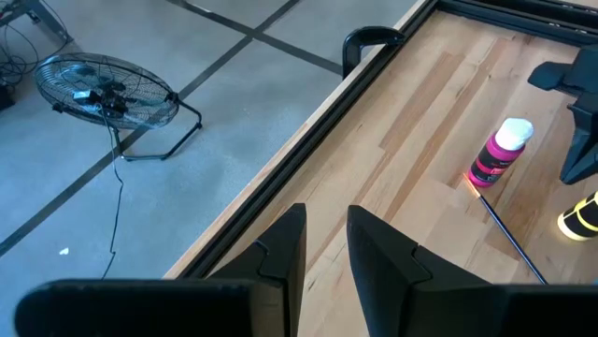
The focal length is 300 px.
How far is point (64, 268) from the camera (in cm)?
133.8
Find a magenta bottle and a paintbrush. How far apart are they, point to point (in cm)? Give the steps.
Magenta bottle: at (503, 149), depth: about 31.0 cm
Paintbrush: at (472, 187), depth: about 37.3 cm
Gap across the image: about 4.3 cm
Depth gap = 37.3 - 31.0 = 6.3 cm
Straight-line distance = sqrt(gap across the image^2 + depth gap^2) = sqrt(4.3^2 + 6.3^2) = 7.6 cm
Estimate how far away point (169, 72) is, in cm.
194.9
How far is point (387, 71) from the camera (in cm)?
49.3
